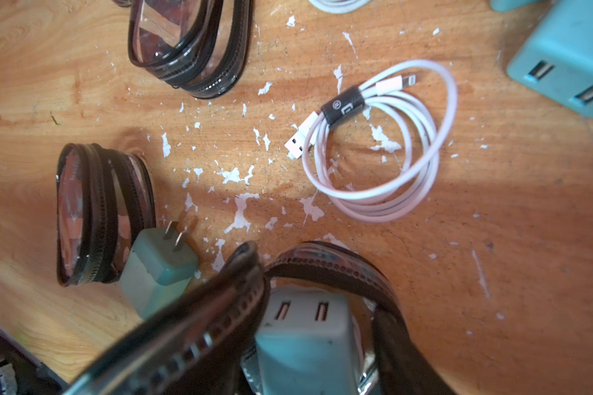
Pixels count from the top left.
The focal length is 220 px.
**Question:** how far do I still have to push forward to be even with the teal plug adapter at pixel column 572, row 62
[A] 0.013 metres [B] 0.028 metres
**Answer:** [B] 0.028 metres

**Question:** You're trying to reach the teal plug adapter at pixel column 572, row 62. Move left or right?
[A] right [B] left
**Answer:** [A] right

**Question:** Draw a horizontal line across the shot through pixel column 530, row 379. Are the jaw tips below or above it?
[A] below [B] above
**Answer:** [B] above

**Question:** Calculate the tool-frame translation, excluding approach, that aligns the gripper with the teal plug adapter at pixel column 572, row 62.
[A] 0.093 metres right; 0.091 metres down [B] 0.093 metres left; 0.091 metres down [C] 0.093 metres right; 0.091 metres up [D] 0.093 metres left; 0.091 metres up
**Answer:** [C] 0.093 metres right; 0.091 metres up

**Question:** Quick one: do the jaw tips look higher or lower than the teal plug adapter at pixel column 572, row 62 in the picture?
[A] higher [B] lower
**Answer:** [B] lower

